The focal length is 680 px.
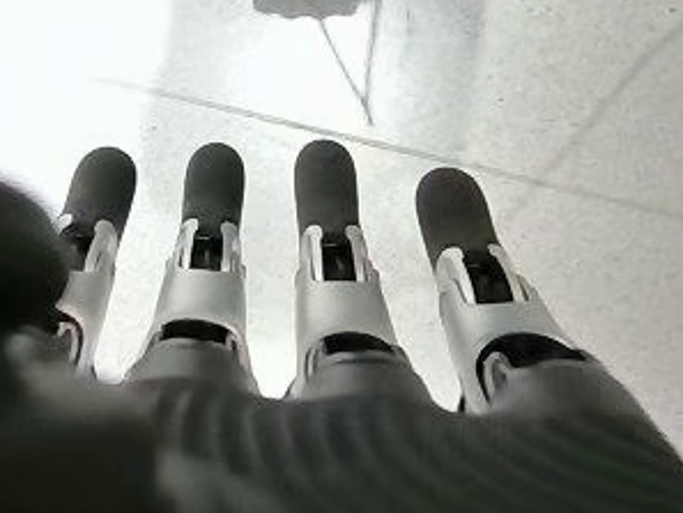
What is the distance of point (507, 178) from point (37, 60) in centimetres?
39.9

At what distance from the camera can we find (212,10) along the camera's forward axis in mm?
548

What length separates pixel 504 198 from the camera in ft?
1.85

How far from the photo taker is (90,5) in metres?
0.54

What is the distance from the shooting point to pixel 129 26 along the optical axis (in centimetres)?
54.4

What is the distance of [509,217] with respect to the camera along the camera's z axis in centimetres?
56.7

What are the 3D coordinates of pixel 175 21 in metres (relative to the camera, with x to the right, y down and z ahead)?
(-0.137, -0.199, 0.548)

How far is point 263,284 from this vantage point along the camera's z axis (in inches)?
23.70

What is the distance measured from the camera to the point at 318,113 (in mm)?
568

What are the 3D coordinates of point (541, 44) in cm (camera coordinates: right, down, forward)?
(14.9, -16.1, 53.8)

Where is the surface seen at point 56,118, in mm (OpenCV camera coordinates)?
(-246, -119, 555)

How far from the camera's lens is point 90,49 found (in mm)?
544

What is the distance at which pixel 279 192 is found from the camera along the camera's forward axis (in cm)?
58.5
